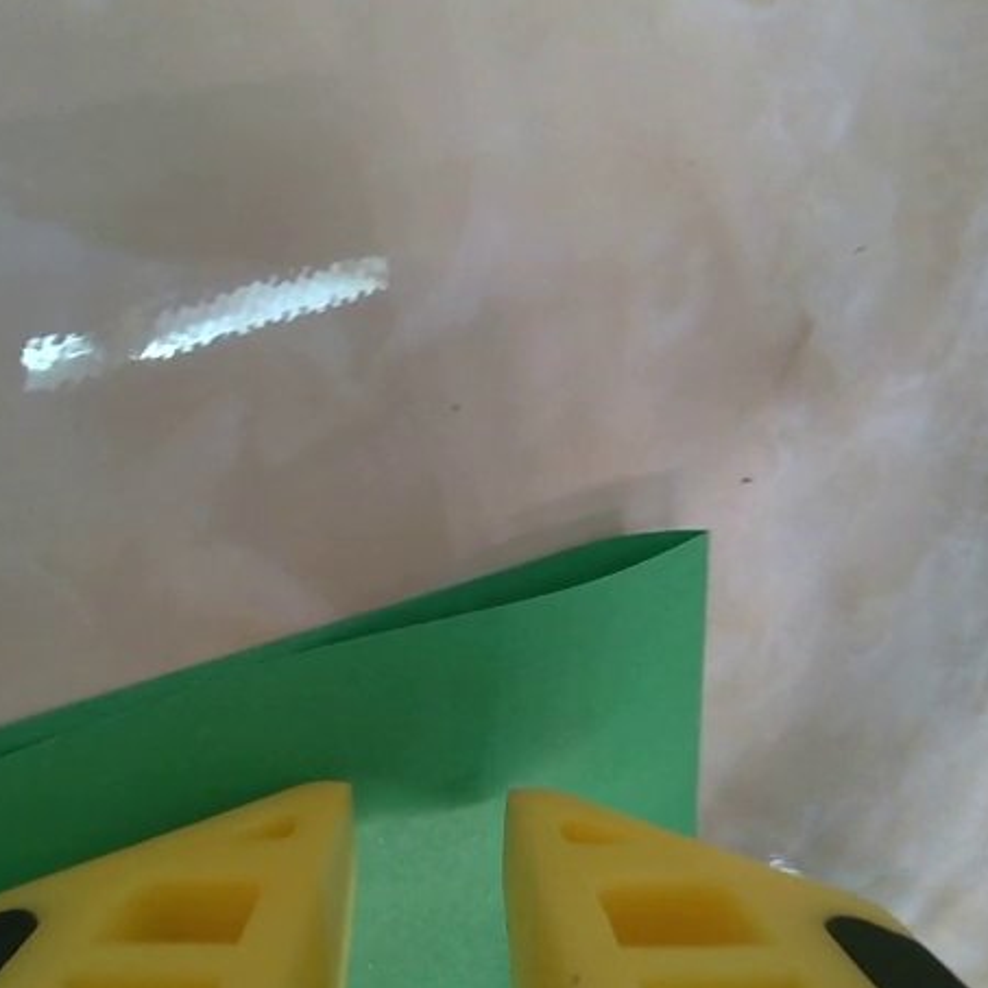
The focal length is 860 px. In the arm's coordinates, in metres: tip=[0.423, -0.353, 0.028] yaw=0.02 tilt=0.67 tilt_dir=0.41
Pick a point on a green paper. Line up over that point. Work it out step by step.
Green paper: at (548, 670)
Going straight down, the gripper lands at: (394, 797)
Gap right in the image ≈ 0.022 m
Gap up in the image ≈ 0.011 m
Image right, in the arm's axes = (cos(yaw), sin(yaw)) = (cos(0.02), sin(0.02)) = (1.000, 0.020)
Image up, in the arm's axes = (-sin(yaw), cos(yaw)) = (-0.020, 1.000)
Move = gap right · image right + gap up · image up = 0.022 · (1.000, 0.020) + 0.011 · (-0.020, 1.000) = (0.022, 0.011) m
New position = tip + move = (0.423, -0.353) + (0.022, 0.011) = (0.445, -0.342) m
Length of the move = √(0.022² + 0.011²) = 0.025 m
Lined up already (within 0.02 m)? 0.025 ≥ 0.02, so no
